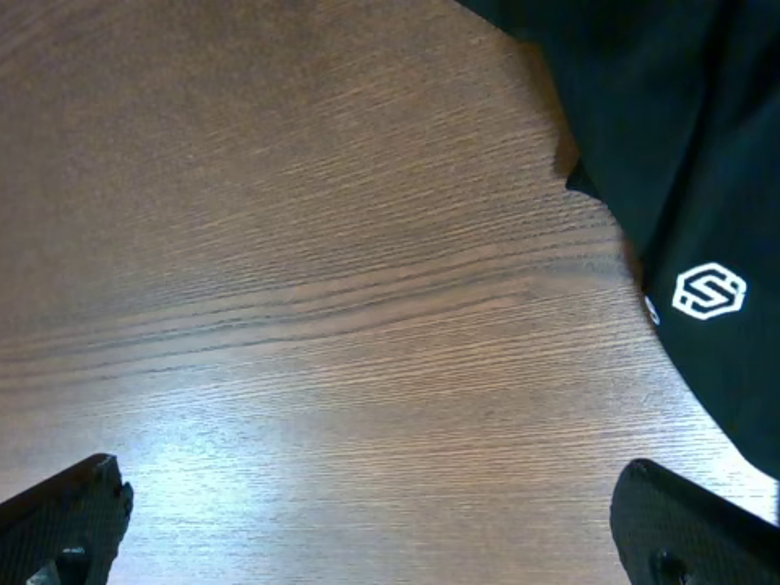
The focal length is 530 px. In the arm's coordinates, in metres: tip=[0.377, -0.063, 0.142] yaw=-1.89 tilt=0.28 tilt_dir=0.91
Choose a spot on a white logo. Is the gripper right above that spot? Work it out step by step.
White logo: at (710, 286)
Spot straight below the gripper: (462, 261)
Offset right in the picture ≈ 0.091 m
Offset up in the picture ≈ 0.004 m
Picture right, in the arm's axes = (cos(yaw), sin(yaw)) = (cos(-1.89), sin(-1.89)) = (-0.314, -0.949)
Picture up, in the arm's axes = (-sin(yaw), cos(yaw)) = (0.949, -0.314)
Move = offset right · picture right + offset up · picture up = 0.091 · (-0.314, -0.949) + 0.004 · (0.949, -0.314) = (-0.025, -0.088) m
Goal = tip + move = (0.377, -0.063) + (-0.025, -0.088) = (0.352, -0.151) m
Length of the move = √((-0.025)² + (-0.088)²) = 0.091 m
Lined up (within 0.02 m)? 0.091 ≥ 0.02, so no
